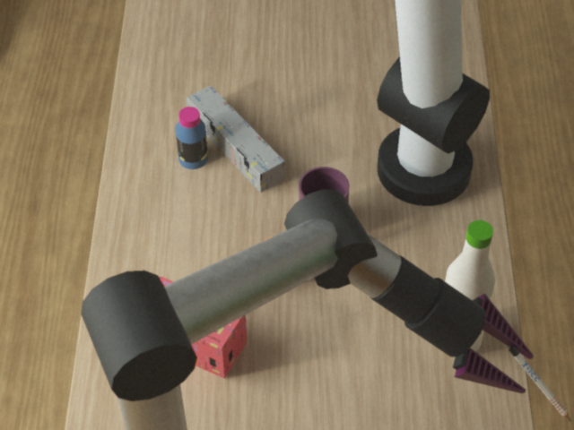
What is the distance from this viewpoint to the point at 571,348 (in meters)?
2.621

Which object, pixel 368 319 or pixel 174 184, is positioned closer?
pixel 368 319

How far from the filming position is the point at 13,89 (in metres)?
3.122

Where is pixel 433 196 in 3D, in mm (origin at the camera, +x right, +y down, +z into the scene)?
(208, -26, 1706)

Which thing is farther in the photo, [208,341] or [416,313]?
[208,341]

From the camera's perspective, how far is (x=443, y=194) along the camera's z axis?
67.24 inches

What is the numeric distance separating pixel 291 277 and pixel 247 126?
723 mm

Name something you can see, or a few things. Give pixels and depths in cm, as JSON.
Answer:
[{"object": "box", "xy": [238, 140], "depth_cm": 175.3}, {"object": "bottle", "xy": [191, 139], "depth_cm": 172.1}]

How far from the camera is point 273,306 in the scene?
1.619 m

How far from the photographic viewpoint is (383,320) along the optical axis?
5.264 ft

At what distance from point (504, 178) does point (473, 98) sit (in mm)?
1357

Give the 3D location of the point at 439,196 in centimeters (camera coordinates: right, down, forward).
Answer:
(21.6, -2.6, 170.9)

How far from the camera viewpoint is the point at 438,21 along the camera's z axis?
144.8 centimetres

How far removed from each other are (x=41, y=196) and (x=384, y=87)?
1.460 metres

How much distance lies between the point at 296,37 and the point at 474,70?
292 millimetres

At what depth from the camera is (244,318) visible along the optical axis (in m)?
1.532

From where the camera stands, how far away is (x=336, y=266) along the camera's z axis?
3.825 feet

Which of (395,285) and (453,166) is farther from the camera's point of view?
(453,166)
